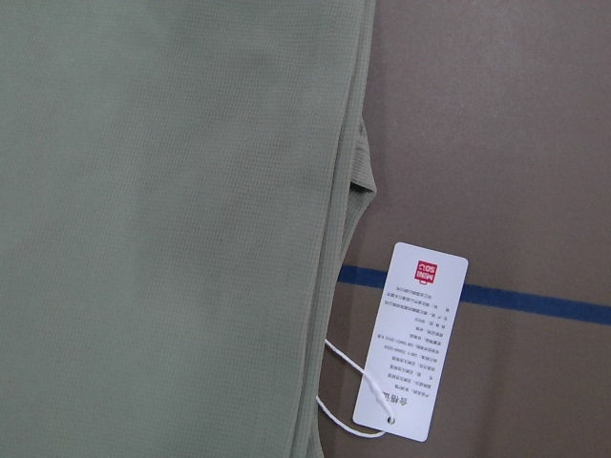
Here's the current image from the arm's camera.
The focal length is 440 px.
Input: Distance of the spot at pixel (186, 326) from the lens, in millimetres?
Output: 238
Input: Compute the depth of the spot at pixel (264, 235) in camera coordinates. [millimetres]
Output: 239
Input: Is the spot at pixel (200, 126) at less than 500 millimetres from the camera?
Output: yes
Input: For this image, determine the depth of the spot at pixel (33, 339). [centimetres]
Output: 24.4
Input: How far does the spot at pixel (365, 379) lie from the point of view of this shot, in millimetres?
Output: 237
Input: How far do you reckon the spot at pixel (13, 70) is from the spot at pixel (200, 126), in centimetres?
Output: 12.6
